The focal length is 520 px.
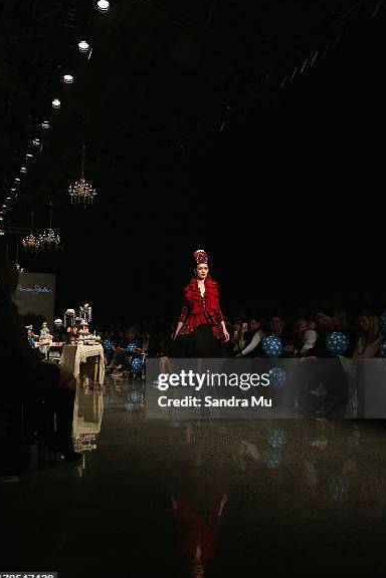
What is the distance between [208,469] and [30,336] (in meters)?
4.01

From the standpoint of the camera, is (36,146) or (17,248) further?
(17,248)

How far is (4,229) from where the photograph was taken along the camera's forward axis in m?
15.0

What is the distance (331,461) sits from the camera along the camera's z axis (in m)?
3.01

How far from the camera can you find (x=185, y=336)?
4706mm

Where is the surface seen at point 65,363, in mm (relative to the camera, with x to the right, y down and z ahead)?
(-1617, 953, 6654)

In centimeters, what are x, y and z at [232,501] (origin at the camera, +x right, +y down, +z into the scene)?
(17, 90, 222)

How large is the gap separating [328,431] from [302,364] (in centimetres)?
108

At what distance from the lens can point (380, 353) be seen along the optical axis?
4.33 meters

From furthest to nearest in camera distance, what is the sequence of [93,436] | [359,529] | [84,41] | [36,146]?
[36,146], [84,41], [93,436], [359,529]

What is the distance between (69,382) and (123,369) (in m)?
7.18

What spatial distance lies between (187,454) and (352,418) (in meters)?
2.15

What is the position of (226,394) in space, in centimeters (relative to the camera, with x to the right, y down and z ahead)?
(34, 107, 528)

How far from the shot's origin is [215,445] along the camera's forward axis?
347 centimetres

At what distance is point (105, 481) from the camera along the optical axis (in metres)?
2.55

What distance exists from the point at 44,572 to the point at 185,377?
3345 millimetres

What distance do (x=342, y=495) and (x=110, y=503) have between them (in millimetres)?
1019

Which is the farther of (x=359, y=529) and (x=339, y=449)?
(x=339, y=449)

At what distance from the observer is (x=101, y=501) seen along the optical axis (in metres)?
2.21

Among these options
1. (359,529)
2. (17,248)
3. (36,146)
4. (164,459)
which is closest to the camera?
(359,529)

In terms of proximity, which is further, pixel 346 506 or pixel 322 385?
pixel 322 385

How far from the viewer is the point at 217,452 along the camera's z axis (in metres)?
3.24

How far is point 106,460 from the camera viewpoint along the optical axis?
302 centimetres
